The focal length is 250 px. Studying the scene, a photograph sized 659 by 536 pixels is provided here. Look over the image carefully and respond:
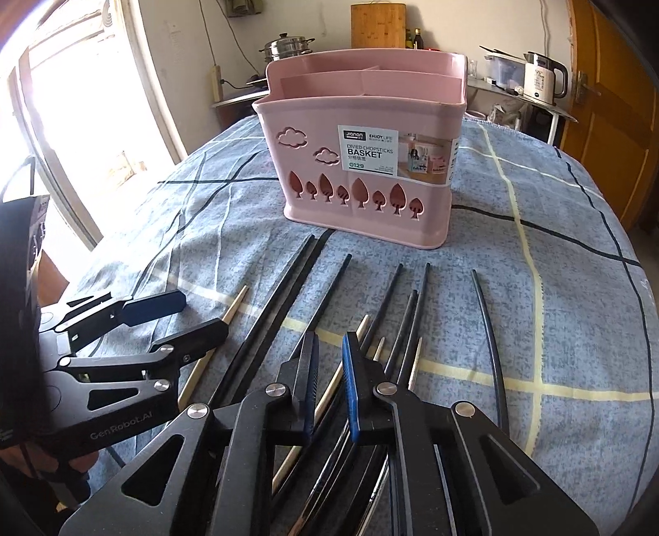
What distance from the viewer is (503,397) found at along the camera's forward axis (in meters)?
0.102

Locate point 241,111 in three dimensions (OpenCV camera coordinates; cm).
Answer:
(-51.6, -98.3, 121.2)

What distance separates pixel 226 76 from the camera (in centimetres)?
106.0

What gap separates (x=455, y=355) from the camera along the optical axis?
0.125 m

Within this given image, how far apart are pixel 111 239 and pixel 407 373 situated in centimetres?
40.9

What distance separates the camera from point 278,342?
0.484 ft

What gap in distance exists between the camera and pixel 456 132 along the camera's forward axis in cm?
11.3

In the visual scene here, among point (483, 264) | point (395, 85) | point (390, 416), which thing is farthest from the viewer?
point (483, 264)

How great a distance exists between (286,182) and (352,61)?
0.129m

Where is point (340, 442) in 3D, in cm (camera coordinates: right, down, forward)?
(0.6, 8.3, 10.7)

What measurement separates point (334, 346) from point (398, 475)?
0.327ft

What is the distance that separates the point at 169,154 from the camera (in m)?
1.062

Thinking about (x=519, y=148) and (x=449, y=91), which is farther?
(x=519, y=148)

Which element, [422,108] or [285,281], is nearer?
[422,108]

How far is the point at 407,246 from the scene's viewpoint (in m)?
0.183

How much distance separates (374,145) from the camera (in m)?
0.139

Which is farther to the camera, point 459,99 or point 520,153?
point 520,153

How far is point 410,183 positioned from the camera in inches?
5.92

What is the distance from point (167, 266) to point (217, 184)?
143mm

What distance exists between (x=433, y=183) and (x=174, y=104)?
1385 mm

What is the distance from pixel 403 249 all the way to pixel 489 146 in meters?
0.281

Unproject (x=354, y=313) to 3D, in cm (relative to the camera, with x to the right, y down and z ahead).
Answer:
(1.6, 2.3, 15.3)

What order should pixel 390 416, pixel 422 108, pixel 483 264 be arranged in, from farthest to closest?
1. pixel 483 264
2. pixel 422 108
3. pixel 390 416
